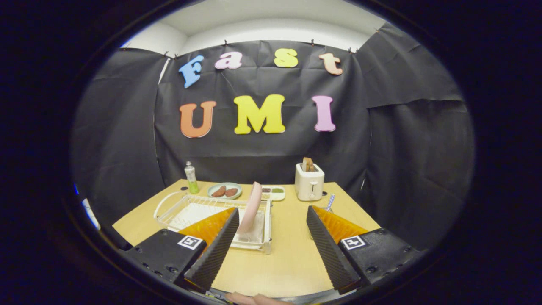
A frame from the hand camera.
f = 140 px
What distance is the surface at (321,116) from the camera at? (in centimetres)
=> ~89.5 centimetres
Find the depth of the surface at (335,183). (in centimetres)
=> ~85.6 centimetres
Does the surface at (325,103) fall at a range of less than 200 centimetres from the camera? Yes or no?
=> yes
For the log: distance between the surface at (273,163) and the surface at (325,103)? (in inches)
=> ~24.8 inches
